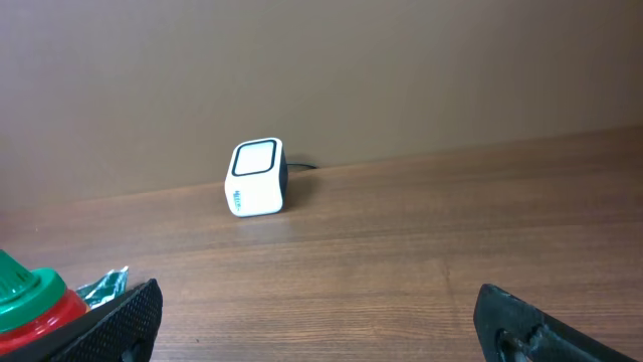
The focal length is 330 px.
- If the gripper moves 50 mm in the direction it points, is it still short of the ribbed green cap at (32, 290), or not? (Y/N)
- Y
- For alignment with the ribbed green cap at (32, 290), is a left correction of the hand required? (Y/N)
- Y
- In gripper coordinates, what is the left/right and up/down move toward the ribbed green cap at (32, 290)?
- left by 226 mm, down by 114 mm
